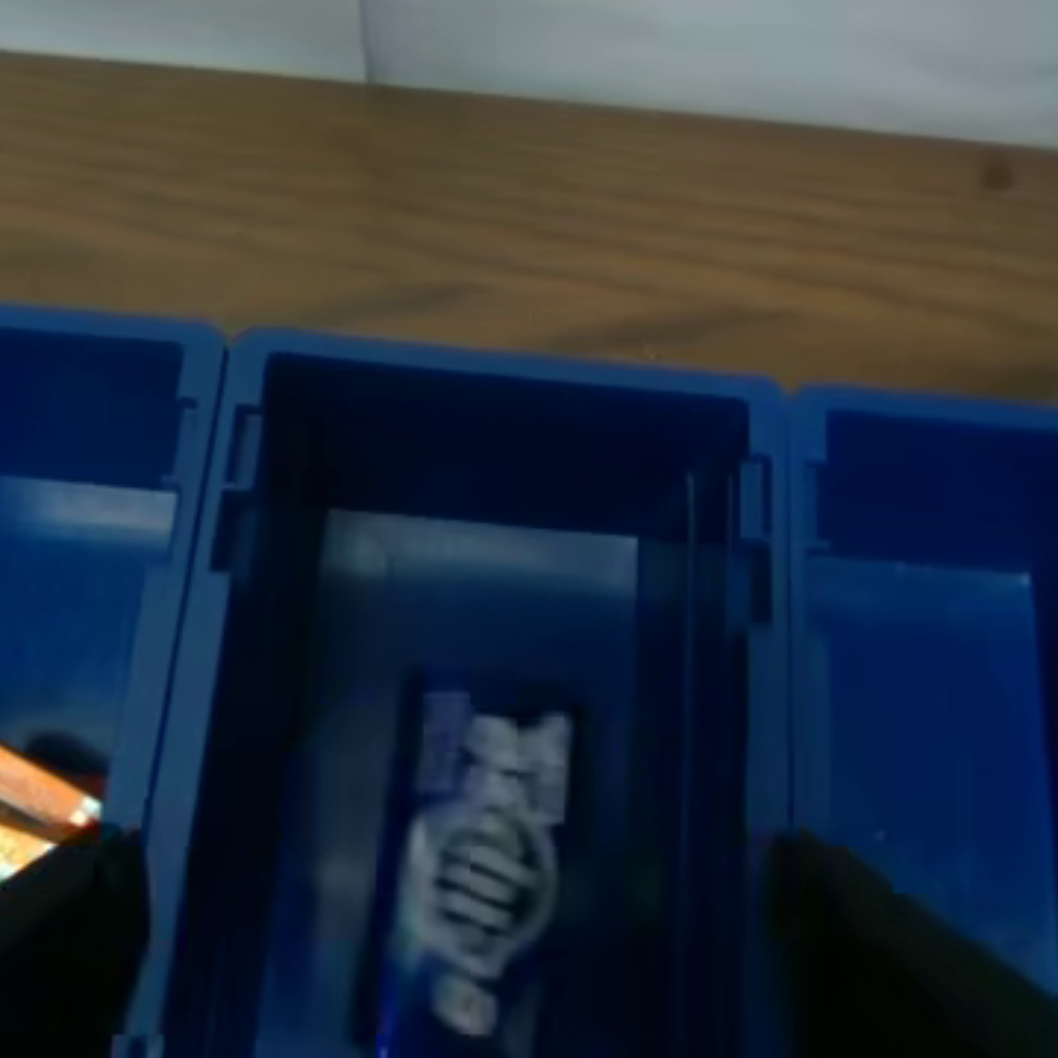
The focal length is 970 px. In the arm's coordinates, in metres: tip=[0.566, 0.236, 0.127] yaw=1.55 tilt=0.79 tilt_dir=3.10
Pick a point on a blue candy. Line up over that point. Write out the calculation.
Blue candy: at (477, 809)
Spot straight below the gripper: (454, 830)
Error right in the image: about 0.005 m
Error up in the image: about 0.004 m
Image right, in the arm's axes = (cos(yaw), sin(yaw)) = (cos(1.55), sin(1.55)) = (0.021, 1.000)
Image up, in the arm's axes = (-sin(yaw), cos(yaw)) = (-1.000, 0.021)
Move = error right * image right + error up * image up = 0.005 * (0.021, 1.000) + 0.004 * (-1.000, 0.021) = (-0.004, 0.005) m
New position = tip + move = (0.566, 0.236) + (-0.004, 0.005) = (0.562, 0.241) m
Length of the move = sqrt((-0.004)^2 + 0.005^2) = 0.006 m
Lined up before the move (within 0.02 m)? 0.006 < 0.02, so yes
